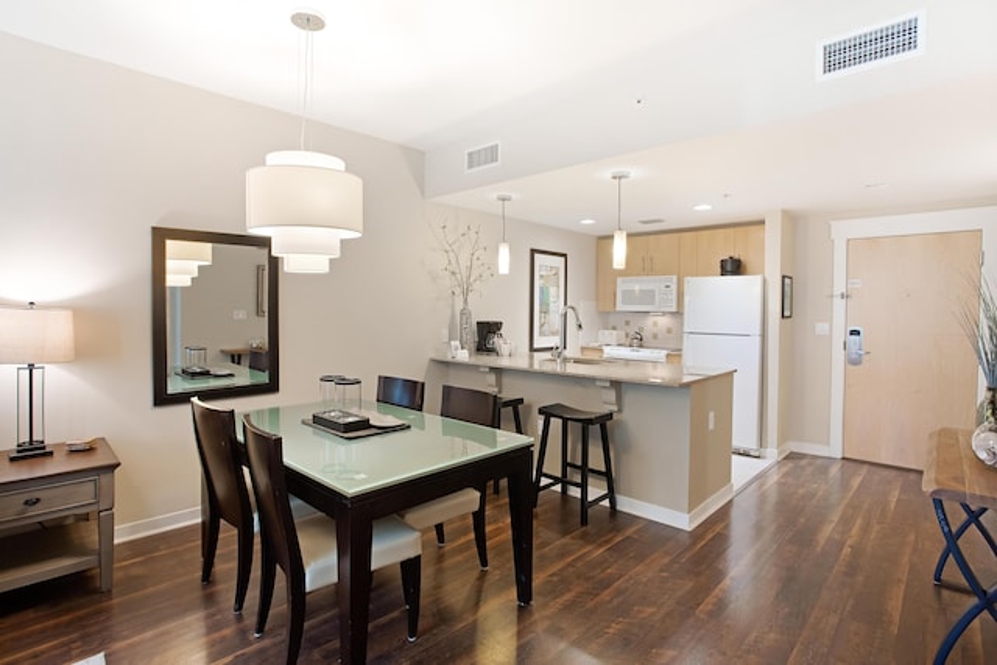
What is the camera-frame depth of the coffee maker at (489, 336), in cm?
483.6
